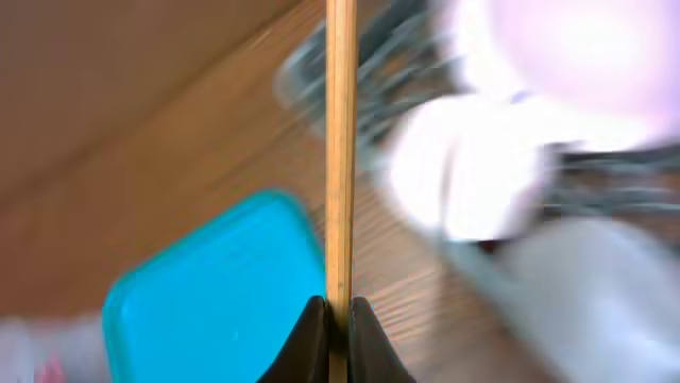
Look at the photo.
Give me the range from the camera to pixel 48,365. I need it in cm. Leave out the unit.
44.8

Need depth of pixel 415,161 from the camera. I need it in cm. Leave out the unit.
24.1

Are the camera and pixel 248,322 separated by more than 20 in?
no

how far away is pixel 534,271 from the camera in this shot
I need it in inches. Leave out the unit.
8.9

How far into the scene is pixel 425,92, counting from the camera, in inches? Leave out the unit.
13.3

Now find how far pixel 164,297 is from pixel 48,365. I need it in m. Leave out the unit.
0.196

